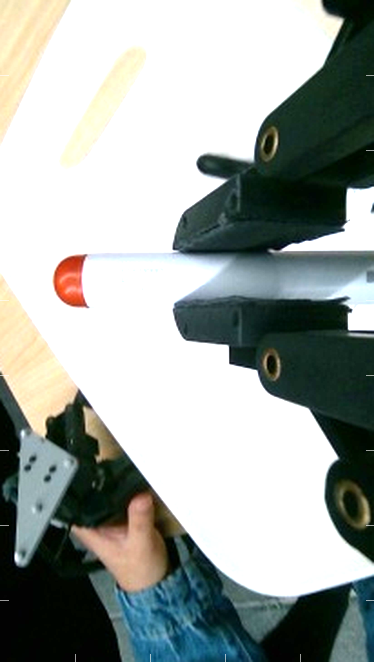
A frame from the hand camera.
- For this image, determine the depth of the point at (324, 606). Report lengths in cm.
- Somewhere near 45 cm.
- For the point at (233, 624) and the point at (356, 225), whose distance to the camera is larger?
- The point at (233, 624) is further.
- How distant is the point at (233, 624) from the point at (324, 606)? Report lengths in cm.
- Estimated: 16 cm.
